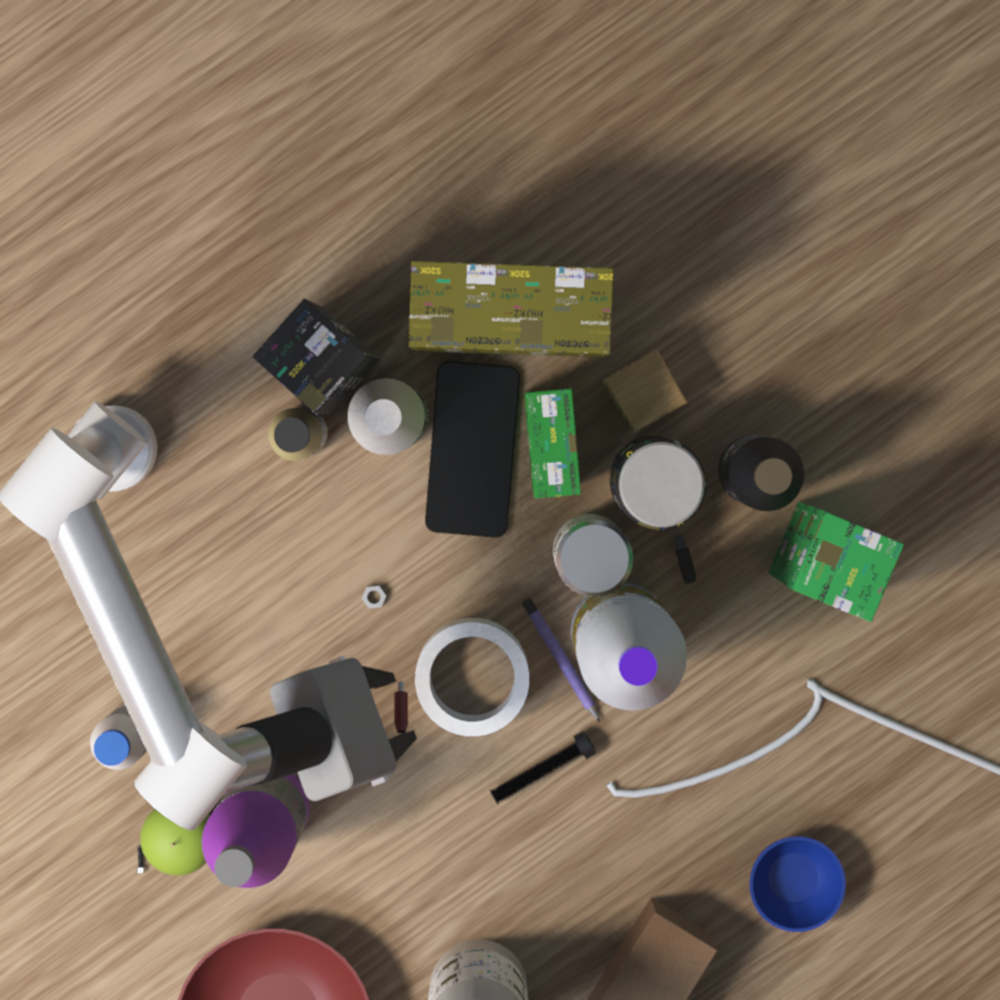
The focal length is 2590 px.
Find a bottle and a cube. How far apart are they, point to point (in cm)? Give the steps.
Bottle: pixel (761, 472), depth ≈ 215.6 cm
Cube: pixel (644, 391), depth ≈ 227.3 cm
Gap across the image ≈ 11.6 cm
Depth gap = 227.3 - 215.6 = 11.7 cm
Total distance = √(gap across the image² + depth gap²) = √(11.6² + 11.7²) = 16.5 cm
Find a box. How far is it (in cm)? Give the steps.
Pixel: (315, 357)
Edges: (288, 388), (343, 326)
Span in pixels = √((343 - 288)² + (388 - 326)²) = 83 px
Physical span ≈ 6.8 cm
Distance from the camera = focal length · physical span / span in pixels = 2590 · 6.8 / 83 = 212.2 cm
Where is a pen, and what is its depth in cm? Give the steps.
Pixel: (560, 657)
Edges: (525, 600), (599, 721)
Span in pixels = √((599 - 525)² + (721 - 600)²) = 142 px
Physical span ≈ 12.8 cm
Distance from the camera = focal length · physical span / span in pixels = 2590 · 12.8 / 142 = 233.5 cm
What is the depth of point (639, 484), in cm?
219.0
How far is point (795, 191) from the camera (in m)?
2.320
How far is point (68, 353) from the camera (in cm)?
232.5
